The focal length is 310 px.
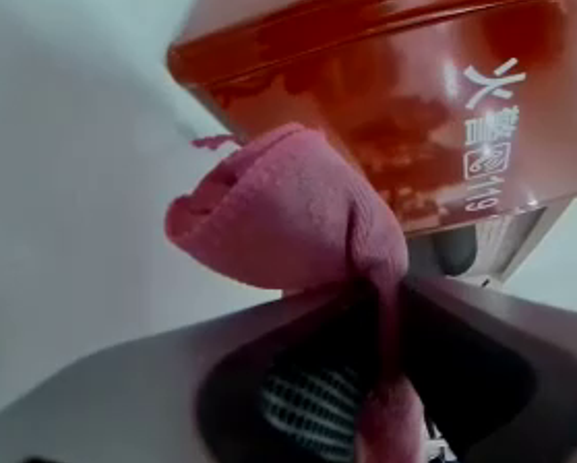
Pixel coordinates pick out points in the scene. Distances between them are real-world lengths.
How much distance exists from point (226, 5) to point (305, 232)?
11.6cm

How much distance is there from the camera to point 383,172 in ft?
0.706

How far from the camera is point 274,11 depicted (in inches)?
4.34

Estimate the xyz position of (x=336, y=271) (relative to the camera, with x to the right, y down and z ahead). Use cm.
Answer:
(1.6, 1.4, 11.0)

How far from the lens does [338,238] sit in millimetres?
105

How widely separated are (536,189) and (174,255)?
0.306 meters

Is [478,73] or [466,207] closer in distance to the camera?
[478,73]

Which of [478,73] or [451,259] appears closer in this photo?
[478,73]

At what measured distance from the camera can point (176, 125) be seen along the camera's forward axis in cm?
17.3

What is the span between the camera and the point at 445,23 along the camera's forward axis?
0.316 feet

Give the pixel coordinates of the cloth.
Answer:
[282, 205]

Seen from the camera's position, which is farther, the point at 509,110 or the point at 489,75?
the point at 509,110

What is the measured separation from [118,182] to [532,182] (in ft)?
1.021

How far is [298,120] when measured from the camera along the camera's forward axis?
0.542 feet

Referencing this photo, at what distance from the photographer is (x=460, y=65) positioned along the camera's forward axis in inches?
4.56

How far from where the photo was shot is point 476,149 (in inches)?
7.15

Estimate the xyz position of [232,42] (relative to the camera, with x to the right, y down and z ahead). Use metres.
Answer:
(-0.029, -0.081, 0.124)

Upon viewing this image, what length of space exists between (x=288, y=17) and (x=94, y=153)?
0.336 ft
